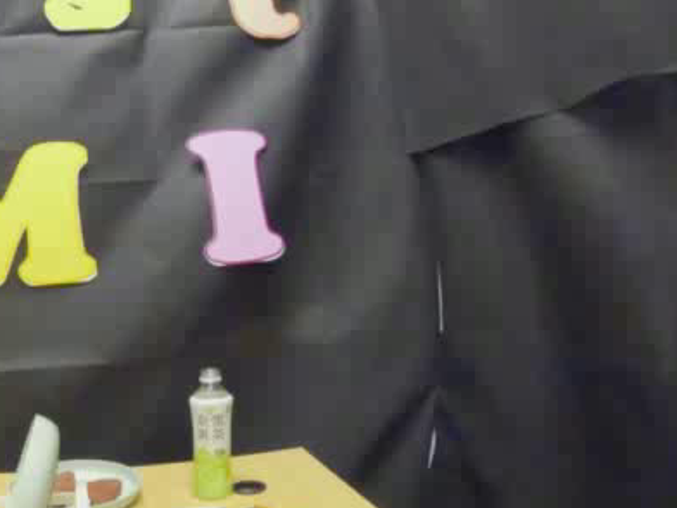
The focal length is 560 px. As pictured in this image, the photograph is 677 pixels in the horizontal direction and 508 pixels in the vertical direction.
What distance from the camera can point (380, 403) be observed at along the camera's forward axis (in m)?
1.154

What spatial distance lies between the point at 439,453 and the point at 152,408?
2.146ft

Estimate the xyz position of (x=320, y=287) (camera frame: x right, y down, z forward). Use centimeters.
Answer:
(-3.7, 7.8, 114.8)

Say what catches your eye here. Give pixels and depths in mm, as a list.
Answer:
- green bottle (211, 434): 715 mm
- plate (25, 505): 381 mm
- flat dish (102, 486): 680 mm

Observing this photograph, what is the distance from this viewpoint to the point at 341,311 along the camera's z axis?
1.152 meters

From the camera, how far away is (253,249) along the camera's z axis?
1.093 metres

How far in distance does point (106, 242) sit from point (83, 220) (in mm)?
66

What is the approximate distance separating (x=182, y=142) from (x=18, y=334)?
0.541m

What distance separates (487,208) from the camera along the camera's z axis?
110.2 cm

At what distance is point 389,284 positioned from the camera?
119.2cm

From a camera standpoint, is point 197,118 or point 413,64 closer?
point 197,118

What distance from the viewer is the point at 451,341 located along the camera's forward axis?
3.897 ft

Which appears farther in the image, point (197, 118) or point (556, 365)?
point (197, 118)

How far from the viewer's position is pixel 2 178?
2.946ft

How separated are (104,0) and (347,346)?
1.005 meters

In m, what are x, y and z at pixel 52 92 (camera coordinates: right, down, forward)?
(-0.537, -0.389, 0.968)

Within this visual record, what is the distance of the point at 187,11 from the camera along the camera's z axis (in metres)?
1.129

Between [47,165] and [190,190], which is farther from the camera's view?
[190,190]
